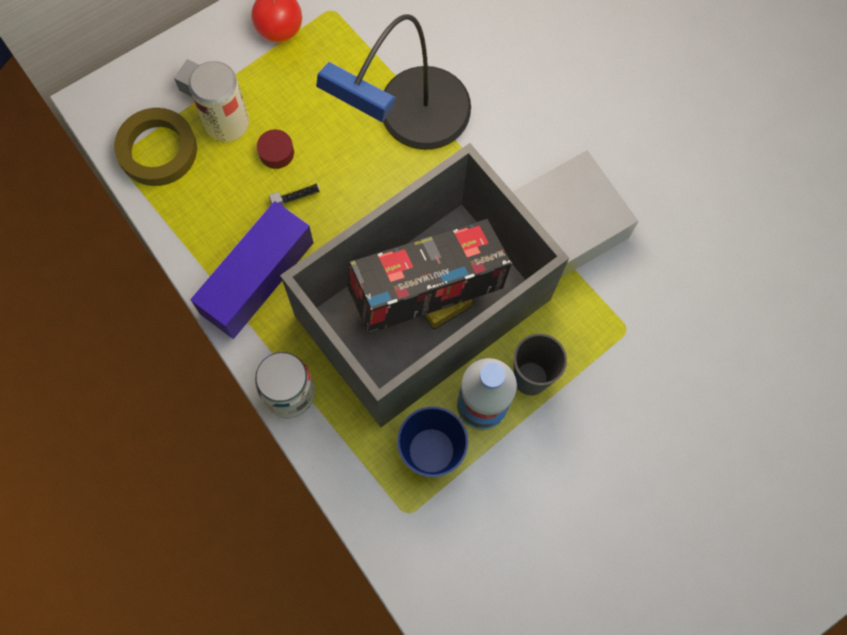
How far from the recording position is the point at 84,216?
2.374 metres

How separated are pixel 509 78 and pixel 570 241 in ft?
0.992

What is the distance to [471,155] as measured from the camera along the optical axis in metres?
1.314

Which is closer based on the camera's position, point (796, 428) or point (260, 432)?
point (796, 428)

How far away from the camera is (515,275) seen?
56.83 inches

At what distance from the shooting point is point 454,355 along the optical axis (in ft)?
4.264

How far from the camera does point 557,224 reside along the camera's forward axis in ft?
4.600

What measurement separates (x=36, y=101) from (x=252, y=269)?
1.373m

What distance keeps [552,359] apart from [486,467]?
170 mm

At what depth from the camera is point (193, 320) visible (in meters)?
2.305

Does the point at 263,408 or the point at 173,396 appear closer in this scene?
the point at 263,408

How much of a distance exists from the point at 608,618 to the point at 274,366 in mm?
538

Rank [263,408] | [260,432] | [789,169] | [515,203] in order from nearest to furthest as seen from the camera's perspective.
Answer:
[515,203] → [263,408] → [789,169] → [260,432]

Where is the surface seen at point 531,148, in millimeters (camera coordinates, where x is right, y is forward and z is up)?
(160, 1507, 250)

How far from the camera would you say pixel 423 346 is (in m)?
1.411

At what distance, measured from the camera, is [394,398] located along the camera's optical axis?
127.7 centimetres

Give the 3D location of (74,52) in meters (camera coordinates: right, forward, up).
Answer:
(-0.546, 1.593, 0.414)
